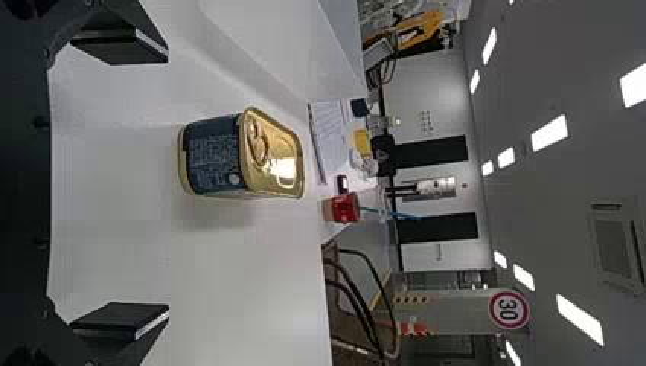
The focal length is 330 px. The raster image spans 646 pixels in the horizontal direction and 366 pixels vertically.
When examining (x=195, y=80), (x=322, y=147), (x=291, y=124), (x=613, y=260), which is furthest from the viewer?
(x=613, y=260)

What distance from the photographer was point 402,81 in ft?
28.088

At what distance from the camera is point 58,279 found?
13.2 centimetres

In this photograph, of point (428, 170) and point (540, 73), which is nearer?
point (540, 73)

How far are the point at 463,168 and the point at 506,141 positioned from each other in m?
2.026

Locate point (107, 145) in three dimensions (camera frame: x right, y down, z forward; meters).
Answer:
(-0.108, -0.018, 0.161)

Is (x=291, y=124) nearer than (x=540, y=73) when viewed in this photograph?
Yes

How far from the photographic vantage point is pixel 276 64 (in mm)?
351

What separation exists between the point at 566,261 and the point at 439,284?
4.401m

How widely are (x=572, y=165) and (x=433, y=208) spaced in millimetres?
4600

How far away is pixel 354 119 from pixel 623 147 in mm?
2896

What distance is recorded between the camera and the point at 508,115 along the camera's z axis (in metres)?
5.958

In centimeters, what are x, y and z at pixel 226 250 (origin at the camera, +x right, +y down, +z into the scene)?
(-7.5, 5.2, 24.6)

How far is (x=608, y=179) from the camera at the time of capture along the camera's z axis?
3166mm

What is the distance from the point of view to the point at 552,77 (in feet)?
13.466

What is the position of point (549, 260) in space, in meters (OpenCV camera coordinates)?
(3.226, 1.139, 4.773)

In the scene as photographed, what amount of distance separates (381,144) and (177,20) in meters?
1.634

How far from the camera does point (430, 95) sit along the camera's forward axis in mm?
8380

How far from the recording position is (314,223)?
1.498 ft

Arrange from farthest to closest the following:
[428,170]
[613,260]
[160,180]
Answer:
[428,170] > [613,260] > [160,180]

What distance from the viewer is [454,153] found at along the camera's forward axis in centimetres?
821.6

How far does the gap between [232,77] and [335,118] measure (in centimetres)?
81.2
